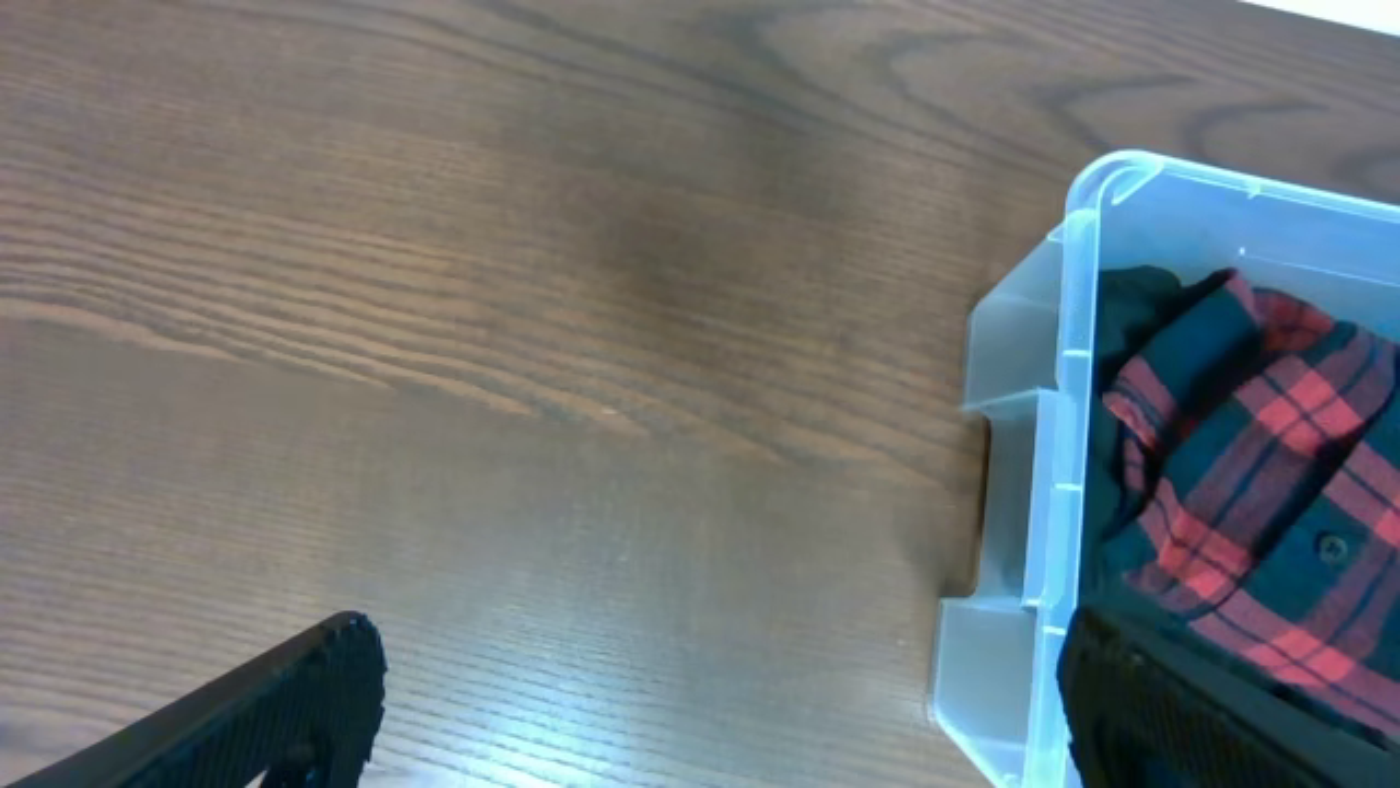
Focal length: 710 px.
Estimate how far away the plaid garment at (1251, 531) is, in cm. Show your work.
True size ~ 16.6 cm
Endpoints: (1251, 290), (1251, 664)
Size in the image = 664 - 290 = 374 px
Depth = focal length * true size / size in the image = 710 * 16.6 / 374 = 31.5 cm
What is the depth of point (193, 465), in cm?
35.1
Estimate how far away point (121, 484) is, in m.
0.346
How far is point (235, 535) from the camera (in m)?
0.347
